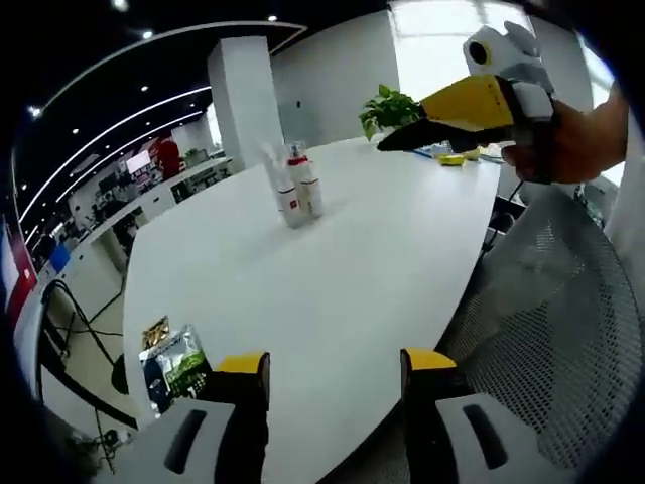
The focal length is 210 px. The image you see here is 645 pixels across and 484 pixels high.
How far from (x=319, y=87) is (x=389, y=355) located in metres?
3.475

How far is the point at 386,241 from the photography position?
1.144 feet

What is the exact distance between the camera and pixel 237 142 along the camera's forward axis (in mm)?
2351

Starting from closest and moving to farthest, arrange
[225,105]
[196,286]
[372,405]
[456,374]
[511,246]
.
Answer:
[456,374] → [372,405] → [511,246] → [196,286] → [225,105]

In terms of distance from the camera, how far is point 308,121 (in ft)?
9.721

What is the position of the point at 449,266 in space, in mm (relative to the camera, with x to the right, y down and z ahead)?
(172, 17, 278)

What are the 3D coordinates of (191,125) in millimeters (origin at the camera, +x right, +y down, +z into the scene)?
(-4021, -3709, 4272)

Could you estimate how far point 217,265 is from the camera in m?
0.360

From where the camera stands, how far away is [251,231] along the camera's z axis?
44.6 cm

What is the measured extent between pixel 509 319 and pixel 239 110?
3.070 metres

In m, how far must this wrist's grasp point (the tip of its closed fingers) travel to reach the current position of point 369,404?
0.096

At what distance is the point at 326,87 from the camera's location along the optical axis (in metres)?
2.421

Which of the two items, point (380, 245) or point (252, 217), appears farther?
point (252, 217)

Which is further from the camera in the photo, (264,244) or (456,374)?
(264,244)

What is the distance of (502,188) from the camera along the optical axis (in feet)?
4.702

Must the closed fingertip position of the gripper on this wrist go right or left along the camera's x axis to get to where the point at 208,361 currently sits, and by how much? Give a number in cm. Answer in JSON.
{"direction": "left", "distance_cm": 14.7}

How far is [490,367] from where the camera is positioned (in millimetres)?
130

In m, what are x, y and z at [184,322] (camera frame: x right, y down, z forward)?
(-0.222, 0.101, 0.253)

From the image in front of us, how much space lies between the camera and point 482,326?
184 millimetres

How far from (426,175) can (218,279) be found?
0.643 m

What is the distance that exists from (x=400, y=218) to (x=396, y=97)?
958 mm

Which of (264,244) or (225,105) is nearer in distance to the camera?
(264,244)

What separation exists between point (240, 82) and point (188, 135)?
3.998 meters

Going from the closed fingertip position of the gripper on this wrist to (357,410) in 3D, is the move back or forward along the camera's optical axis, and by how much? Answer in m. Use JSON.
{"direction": "forward", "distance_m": 0.028}

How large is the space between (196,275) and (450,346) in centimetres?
42.2

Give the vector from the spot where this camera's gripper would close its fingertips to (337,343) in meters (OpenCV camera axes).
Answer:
(0.008, 0.043, 0.089)

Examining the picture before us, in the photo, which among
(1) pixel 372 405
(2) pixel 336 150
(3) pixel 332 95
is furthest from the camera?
(3) pixel 332 95
